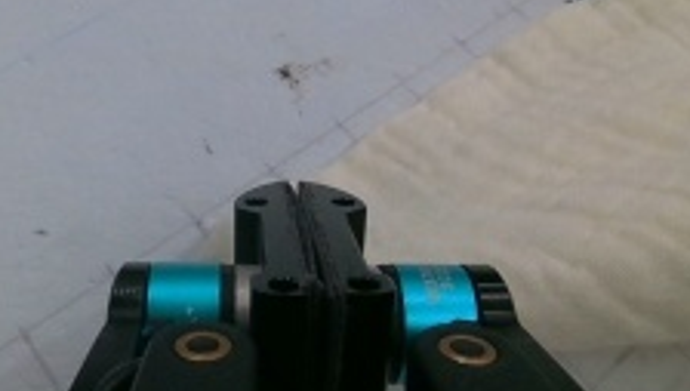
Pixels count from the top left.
the cloth seen at (x=685, y=149) or the spot at pixel (x=506, y=53) in front ... the cloth seen at (x=685, y=149)
deeper object, the spot at pixel (x=328, y=284) vs the spot at pixel (x=321, y=69) ... the spot at pixel (x=321, y=69)
the spot at pixel (x=93, y=38) depth ... 15.0cm
the spot at pixel (x=448, y=103) depth value ... 15.8cm
farther from camera (the spot at pixel (x=189, y=309) vs the spot at pixel (x=349, y=23)) ... the spot at pixel (x=349, y=23)
